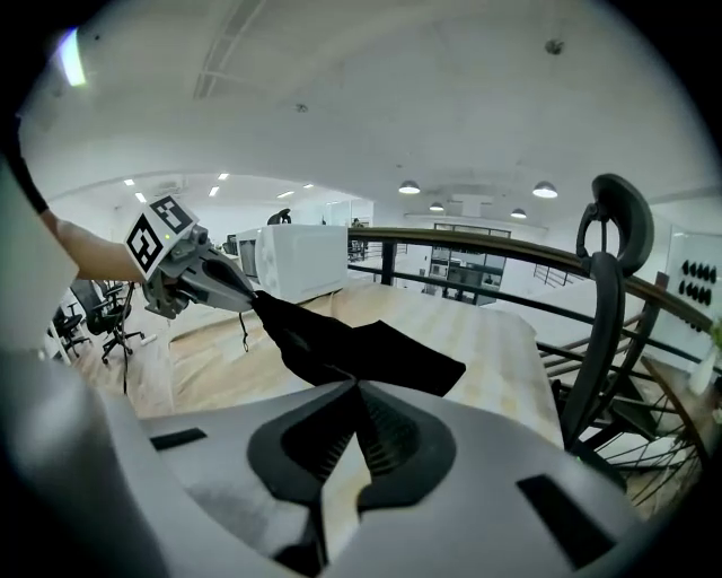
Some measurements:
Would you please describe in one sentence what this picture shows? A wide-angle view of a bright indoor space shows two grippers near a black fabric item above a light-coloured table, with a white boxy appliance, a railing and office chairs around it.
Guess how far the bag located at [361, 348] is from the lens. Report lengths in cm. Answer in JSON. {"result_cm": 33.8}
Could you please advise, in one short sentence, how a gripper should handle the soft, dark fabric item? Please pinch it gently by an edge and lift it slowly so the fabric doesn't slip or snag.
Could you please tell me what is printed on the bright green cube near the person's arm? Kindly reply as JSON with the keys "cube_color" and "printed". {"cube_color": "white, not bright green", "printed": "black square marker patterns"}
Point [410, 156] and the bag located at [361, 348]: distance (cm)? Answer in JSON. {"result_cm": 475.4}
